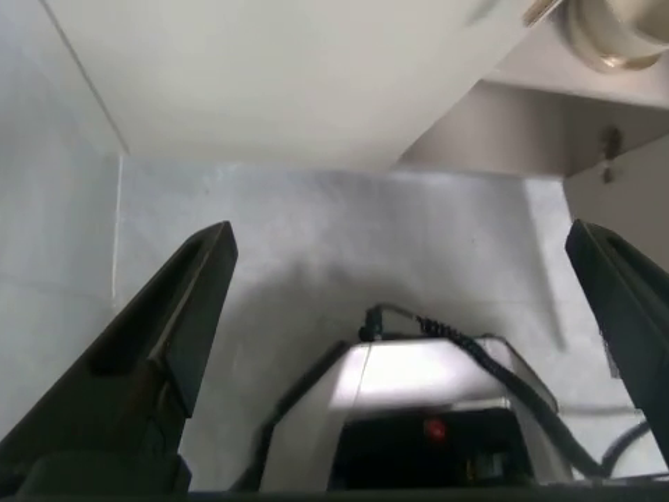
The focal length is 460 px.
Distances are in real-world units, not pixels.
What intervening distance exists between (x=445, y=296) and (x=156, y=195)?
21.64 inches

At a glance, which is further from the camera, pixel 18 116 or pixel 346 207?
pixel 346 207

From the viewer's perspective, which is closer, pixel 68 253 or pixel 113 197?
pixel 68 253

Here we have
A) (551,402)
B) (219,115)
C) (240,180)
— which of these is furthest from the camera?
(240,180)

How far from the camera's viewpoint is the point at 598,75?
0.530 metres

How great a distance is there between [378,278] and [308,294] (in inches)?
5.35

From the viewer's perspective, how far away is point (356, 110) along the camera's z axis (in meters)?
0.541

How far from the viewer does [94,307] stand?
25.74 inches

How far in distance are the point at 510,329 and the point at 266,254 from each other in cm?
51.2

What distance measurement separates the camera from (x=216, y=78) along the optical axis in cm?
46.1

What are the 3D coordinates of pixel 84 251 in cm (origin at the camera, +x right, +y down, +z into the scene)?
(-32.1, 0.1, 61.0)

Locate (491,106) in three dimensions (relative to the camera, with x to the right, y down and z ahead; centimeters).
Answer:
(28.6, -26.3, 81.1)

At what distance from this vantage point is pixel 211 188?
2.608 feet

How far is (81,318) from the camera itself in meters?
0.605

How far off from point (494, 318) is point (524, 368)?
0.262 m

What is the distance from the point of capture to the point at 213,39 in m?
0.397

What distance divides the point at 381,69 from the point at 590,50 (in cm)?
27.7

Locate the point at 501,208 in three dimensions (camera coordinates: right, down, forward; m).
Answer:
(0.353, -0.090, 0.942)

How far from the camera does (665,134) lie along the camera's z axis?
644mm

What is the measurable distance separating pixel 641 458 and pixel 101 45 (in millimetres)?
1214

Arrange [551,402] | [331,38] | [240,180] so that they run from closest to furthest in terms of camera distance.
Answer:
1. [331,38]
2. [551,402]
3. [240,180]

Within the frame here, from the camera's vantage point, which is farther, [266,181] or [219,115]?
[266,181]

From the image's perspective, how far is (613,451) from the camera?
932 mm
